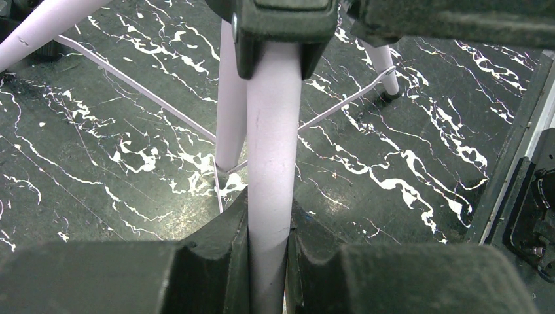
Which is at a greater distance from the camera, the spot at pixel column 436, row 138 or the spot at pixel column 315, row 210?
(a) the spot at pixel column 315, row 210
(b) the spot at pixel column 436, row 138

(b) the spot at pixel column 436, row 138

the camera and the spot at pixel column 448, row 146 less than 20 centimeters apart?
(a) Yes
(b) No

(b) No

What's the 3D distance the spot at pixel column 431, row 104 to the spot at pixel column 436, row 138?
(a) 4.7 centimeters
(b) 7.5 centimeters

(a) 4.7 centimeters

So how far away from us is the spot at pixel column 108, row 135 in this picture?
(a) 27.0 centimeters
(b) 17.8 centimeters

(a) 27.0 centimeters

